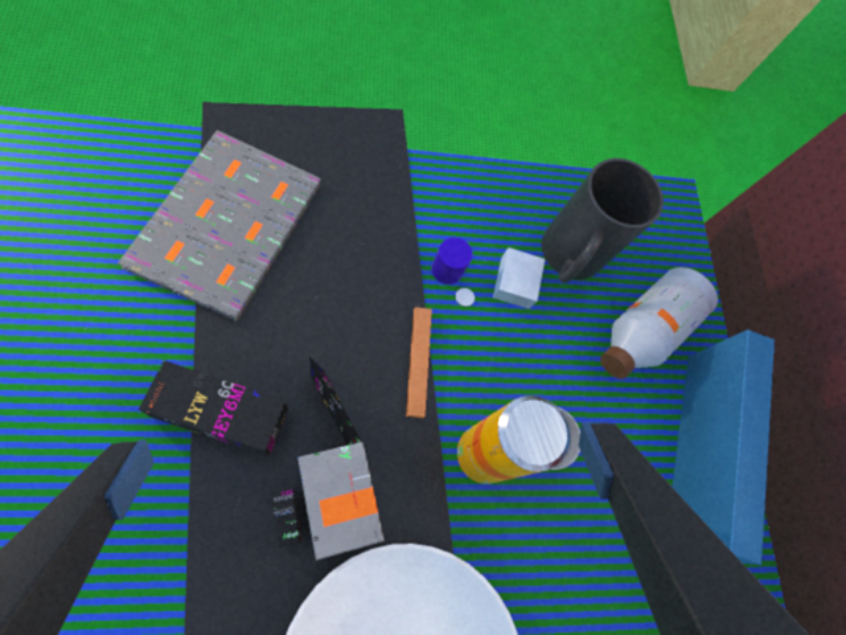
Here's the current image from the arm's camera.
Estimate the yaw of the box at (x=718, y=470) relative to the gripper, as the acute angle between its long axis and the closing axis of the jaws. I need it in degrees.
70
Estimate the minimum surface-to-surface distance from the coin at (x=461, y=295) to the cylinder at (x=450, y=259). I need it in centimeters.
0.8
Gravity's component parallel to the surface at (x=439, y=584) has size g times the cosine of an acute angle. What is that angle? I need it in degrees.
51
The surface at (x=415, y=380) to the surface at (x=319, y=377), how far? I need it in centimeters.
9.9
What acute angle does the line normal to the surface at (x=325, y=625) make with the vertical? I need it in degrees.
37
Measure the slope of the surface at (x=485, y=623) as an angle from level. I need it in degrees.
45
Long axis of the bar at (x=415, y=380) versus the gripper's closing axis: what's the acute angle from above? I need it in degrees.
84
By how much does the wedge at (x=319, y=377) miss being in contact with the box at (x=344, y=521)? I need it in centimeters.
0.5
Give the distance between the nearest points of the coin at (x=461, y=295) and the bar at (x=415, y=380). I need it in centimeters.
3.1
